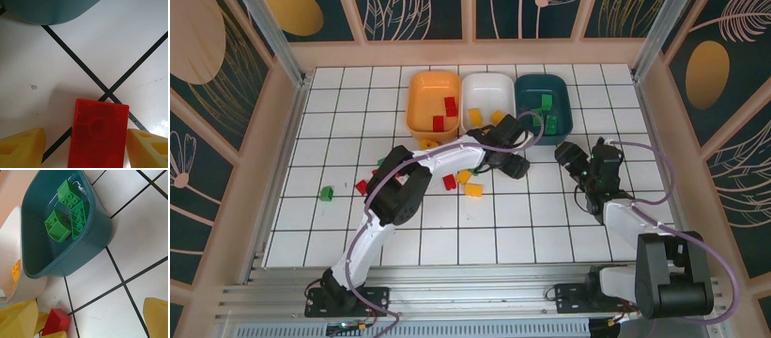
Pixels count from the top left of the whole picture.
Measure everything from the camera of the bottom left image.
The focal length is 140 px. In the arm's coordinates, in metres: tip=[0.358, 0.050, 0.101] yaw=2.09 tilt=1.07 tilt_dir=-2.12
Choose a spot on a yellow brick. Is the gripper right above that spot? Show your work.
Yellow brick: pixel (16, 269)
Spot straight below the gripper: (142, 309)
Error right in the picture ~ -0.293 m
Error up in the picture ~ 0.104 m
Picture right, in the arm's axes = (cos(yaw), sin(yaw)) = (cos(2.09), sin(2.09)) = (-0.496, 0.868)
Picture up, in the arm's axes = (-sin(yaw), cos(yaw)) = (-0.868, -0.496)
Move = error right * picture right + error up * picture up = -0.293 * (-0.496, 0.868) + 0.104 * (-0.868, -0.496) = (0.055, -0.306) m
New position = tip + move = (0.358, 0.050) + (0.055, -0.306) = (0.413, -0.256) m
Length of the move = sqrt(0.055**2 + (-0.306)**2) = 0.311 m
Lined up (within 0.02 m)? 0.311 >= 0.02, so no
